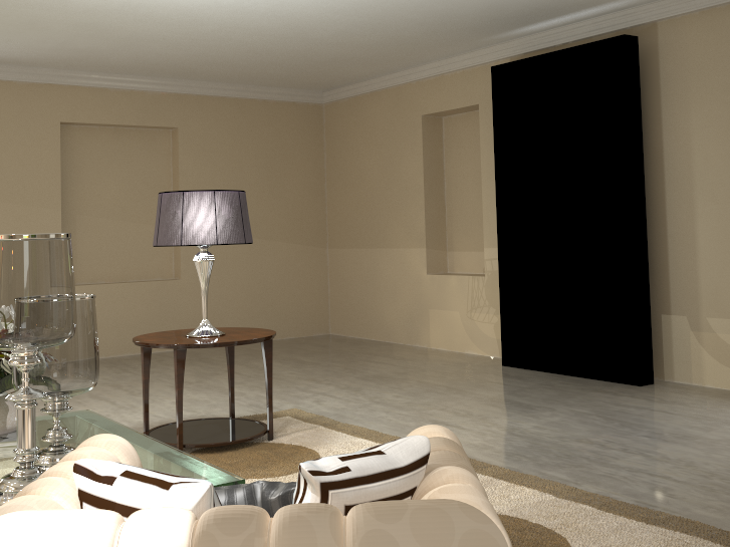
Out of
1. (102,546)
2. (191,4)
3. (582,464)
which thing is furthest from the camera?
(191,4)

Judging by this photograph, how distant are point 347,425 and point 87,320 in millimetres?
2231

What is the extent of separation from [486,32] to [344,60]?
1.34 meters

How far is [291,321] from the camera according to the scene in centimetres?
844

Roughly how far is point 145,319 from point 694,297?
4.42m

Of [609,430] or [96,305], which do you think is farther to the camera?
[96,305]

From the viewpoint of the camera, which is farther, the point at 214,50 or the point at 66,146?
the point at 66,146

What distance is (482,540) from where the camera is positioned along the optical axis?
137 cm

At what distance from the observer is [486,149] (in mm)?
6788

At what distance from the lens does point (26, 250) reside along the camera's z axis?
7.17 ft

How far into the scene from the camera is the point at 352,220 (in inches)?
326

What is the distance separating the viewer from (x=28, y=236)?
2187 mm

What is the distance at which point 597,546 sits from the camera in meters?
2.77

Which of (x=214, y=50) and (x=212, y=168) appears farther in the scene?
(x=212, y=168)

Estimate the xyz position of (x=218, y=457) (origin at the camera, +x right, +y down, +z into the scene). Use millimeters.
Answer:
(-643, 799, 3975)

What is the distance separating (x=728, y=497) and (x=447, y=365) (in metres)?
3.30

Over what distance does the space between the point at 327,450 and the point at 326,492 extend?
2591 millimetres

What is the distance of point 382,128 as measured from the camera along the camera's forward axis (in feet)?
25.7

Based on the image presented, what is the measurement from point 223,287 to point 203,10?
10.5 feet

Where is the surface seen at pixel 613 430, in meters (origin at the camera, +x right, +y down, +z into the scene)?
(1.18, 0.74, 4.35)

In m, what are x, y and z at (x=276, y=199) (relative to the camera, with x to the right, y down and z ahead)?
(-0.83, -0.70, 8.30)

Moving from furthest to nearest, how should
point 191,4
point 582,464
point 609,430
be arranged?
1. point 191,4
2. point 609,430
3. point 582,464

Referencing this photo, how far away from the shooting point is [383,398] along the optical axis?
5289 millimetres
